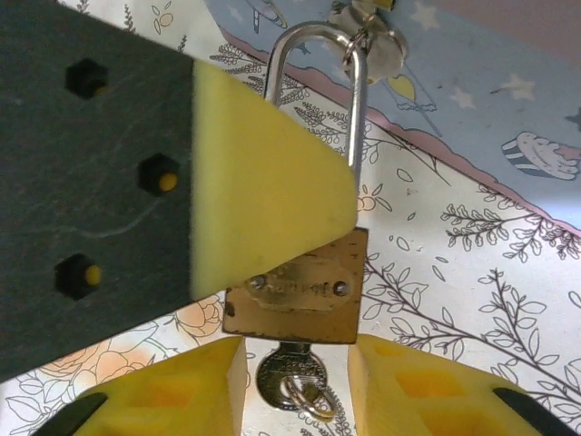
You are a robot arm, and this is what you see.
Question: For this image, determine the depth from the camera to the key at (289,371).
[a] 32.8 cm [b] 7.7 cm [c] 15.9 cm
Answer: [b] 7.7 cm

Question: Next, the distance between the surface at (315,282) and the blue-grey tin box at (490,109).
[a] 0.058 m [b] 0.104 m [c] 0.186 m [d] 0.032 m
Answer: [a] 0.058 m

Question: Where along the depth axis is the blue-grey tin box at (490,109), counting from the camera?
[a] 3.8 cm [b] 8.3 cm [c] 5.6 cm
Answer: [b] 8.3 cm

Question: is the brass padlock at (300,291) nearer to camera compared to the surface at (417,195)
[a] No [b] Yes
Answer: [b] Yes

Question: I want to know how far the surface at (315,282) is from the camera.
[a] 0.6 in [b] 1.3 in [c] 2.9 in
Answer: [c] 2.9 in

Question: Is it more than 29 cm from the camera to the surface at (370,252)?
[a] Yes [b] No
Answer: [b] No

